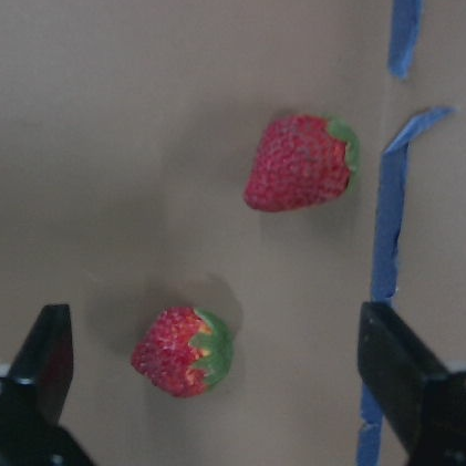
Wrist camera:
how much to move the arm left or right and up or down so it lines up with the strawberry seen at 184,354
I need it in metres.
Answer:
0.009 m to the left; 0.019 m down
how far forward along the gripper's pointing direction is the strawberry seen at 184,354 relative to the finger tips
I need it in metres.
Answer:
0.015 m
